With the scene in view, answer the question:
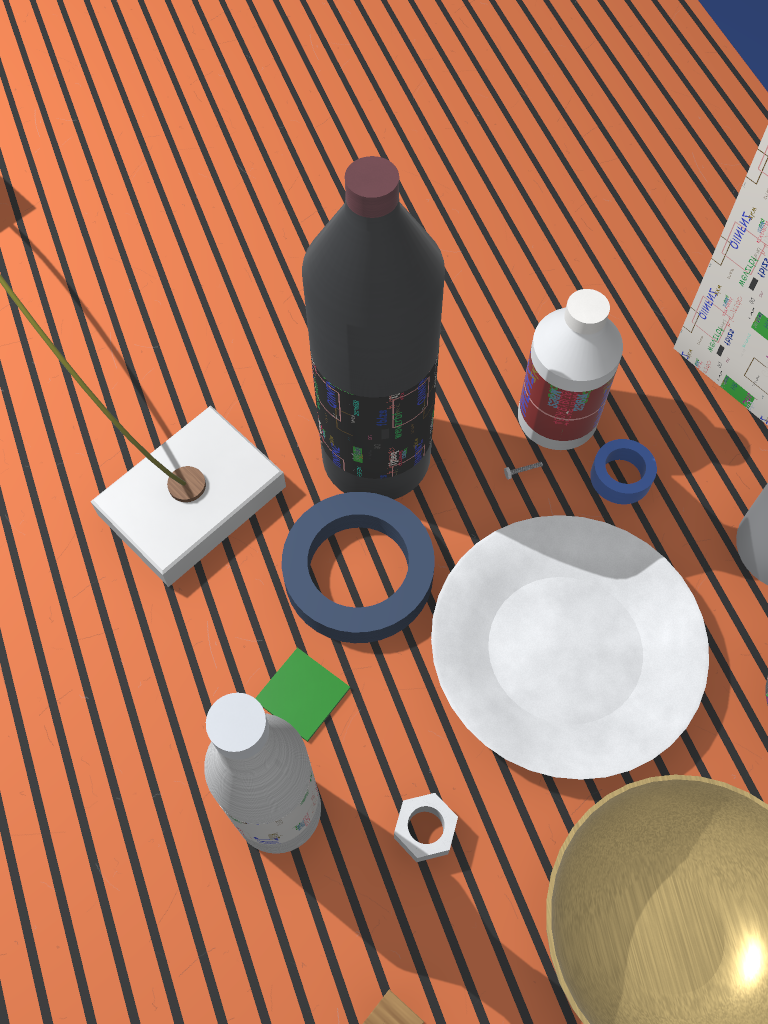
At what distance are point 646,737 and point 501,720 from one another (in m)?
0.10

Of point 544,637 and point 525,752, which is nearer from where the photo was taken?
point 525,752

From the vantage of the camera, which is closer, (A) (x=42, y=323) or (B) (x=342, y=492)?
(B) (x=342, y=492)

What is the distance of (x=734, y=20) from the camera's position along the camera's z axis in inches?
82.74

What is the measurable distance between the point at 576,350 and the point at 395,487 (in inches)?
6.84

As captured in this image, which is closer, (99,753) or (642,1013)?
(642,1013)

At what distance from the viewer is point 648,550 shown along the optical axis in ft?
2.62

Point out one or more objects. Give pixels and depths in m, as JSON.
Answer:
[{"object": "plate", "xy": [570, 647], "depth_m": 0.784}]

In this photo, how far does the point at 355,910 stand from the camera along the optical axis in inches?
27.86

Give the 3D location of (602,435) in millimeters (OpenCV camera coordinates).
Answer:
(179, -63, 868)

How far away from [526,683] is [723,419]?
28.6 cm

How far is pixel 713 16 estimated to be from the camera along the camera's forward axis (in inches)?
82.94

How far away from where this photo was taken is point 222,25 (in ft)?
3.54

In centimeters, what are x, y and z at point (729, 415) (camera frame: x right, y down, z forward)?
(28.5, -8.0, 87.6)

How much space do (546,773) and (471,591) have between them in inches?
5.70

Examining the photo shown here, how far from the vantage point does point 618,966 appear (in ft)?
2.26

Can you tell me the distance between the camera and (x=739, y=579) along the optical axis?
812 mm

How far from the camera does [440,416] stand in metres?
0.88
